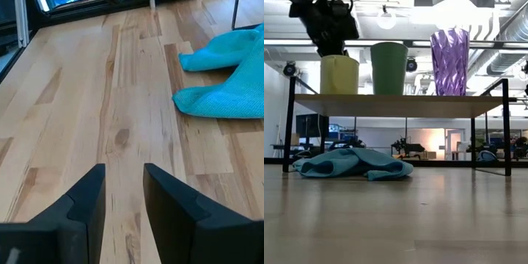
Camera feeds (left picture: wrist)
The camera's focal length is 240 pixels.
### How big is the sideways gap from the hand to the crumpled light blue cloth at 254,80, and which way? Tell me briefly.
15.9 centimeters to the right, roughly.

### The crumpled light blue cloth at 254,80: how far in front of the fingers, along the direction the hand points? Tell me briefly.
18.0 centimeters.

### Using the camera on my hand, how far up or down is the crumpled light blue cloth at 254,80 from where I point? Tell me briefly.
I'd say 1.6 centimeters up.

